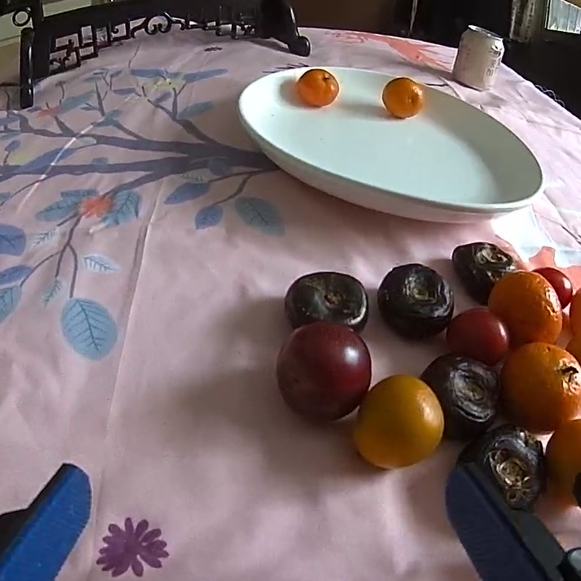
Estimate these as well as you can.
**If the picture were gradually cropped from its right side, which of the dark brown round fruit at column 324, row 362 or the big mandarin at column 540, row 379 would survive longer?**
the dark brown round fruit

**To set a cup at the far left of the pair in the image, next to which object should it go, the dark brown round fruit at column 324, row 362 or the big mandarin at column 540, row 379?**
the dark brown round fruit

